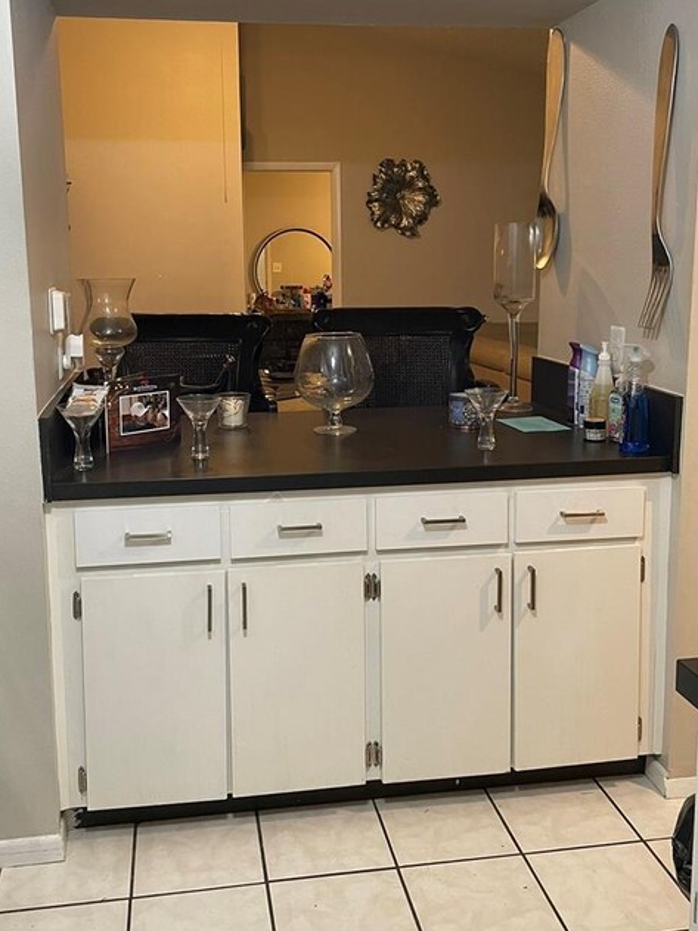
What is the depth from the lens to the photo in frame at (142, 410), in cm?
251.8
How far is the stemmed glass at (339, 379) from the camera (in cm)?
264.5
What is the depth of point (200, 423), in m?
2.383
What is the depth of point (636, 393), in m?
2.443
